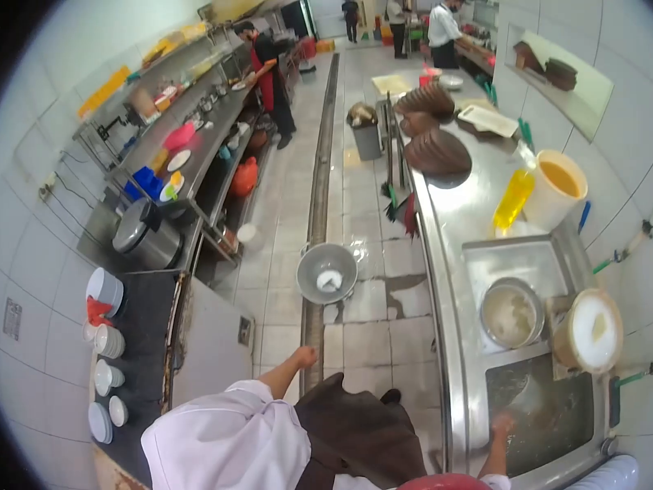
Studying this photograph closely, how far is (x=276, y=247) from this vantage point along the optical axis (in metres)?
2.146

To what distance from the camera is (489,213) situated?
835mm

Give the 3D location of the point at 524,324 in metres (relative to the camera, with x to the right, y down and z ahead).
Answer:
(0.684, 0.276, 0.643)

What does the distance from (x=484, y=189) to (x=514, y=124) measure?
61.4cm

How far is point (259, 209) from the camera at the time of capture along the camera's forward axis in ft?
7.833

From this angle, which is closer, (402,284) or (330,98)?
(402,284)

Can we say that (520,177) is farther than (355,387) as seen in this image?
No

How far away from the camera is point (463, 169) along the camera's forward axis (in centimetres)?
95.2

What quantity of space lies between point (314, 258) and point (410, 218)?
80.2 cm

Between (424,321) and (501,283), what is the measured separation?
829 millimetres

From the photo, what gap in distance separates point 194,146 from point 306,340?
1730 mm

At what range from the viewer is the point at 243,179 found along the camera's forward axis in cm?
227.0

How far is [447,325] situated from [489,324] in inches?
6.79

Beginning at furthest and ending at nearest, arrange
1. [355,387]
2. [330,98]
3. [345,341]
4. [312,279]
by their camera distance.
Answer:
1. [330,98]
2. [312,279]
3. [345,341]
4. [355,387]

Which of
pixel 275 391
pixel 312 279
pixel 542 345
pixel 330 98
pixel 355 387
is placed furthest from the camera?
pixel 330 98

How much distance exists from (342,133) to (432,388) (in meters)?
2.718

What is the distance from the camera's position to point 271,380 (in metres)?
0.509

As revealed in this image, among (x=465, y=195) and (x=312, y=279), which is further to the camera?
(x=312, y=279)

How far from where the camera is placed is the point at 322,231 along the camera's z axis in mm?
2110

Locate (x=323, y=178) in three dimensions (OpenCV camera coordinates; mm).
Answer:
(-33, -661, 2444)

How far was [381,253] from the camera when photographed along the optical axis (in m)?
1.823

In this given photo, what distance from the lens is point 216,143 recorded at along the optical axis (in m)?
1.736

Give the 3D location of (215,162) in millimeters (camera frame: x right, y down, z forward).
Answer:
(-1009, -736, 2024)
